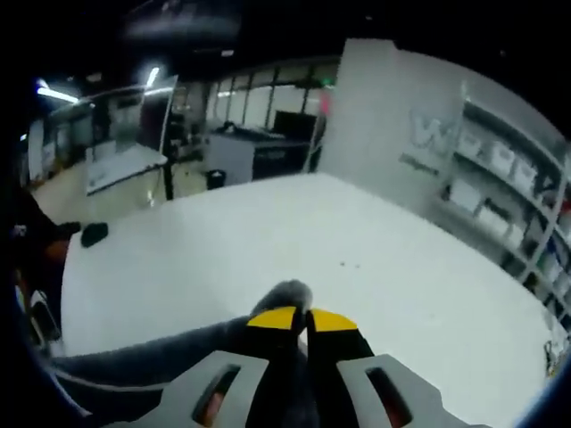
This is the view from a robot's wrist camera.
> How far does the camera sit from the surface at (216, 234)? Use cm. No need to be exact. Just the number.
40
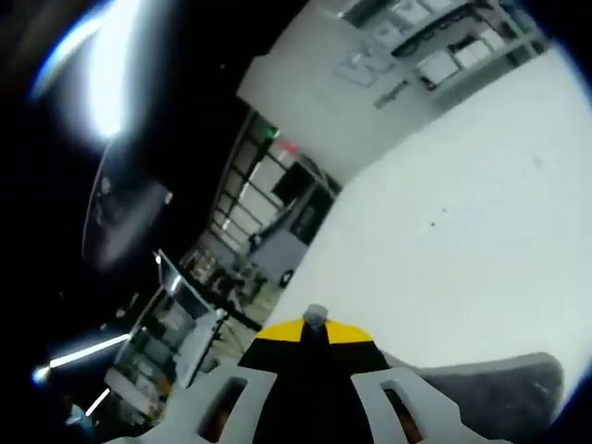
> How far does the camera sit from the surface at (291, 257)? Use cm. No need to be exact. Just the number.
251
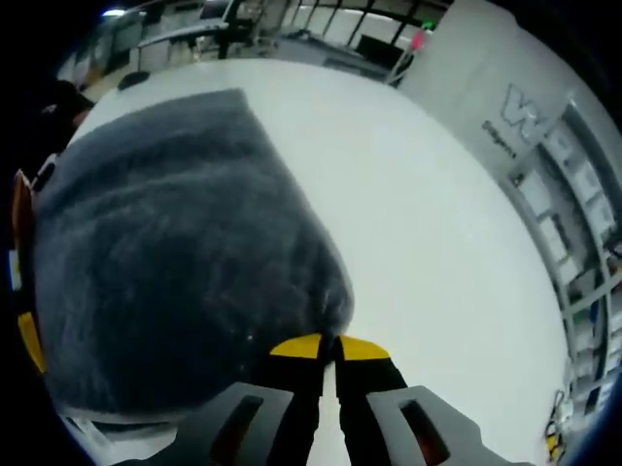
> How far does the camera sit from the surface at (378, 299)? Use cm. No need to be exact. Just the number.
15
